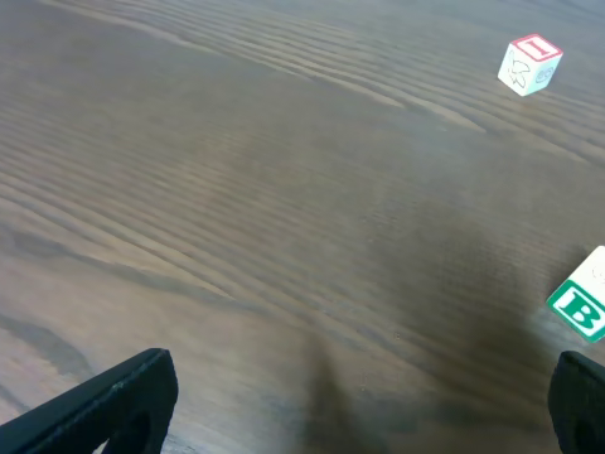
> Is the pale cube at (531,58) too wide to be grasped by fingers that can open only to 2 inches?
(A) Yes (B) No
B
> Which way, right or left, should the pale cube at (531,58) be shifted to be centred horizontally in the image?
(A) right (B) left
B
